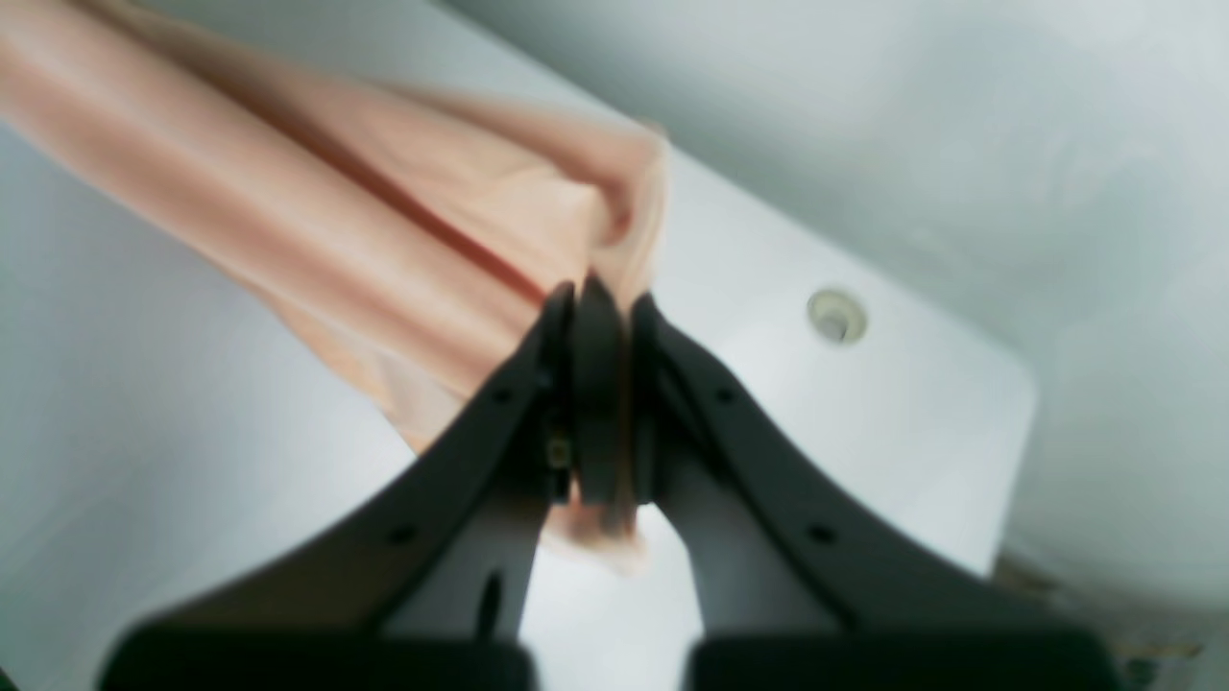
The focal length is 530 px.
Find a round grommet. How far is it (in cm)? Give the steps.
Pixel: (836, 316)
Opposite edges: (815, 293), (860, 338)
Apparent span = sqrt((860 - 815)^2 + (338 - 293)^2) = 64 px
True span: about 6.6 cm
Distance from the camera = focal length * true span / apparent span = 530 * 6.6 / 64 = 54.7 cm
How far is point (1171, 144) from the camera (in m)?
0.351
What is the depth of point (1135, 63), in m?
0.330
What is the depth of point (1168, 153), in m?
0.356
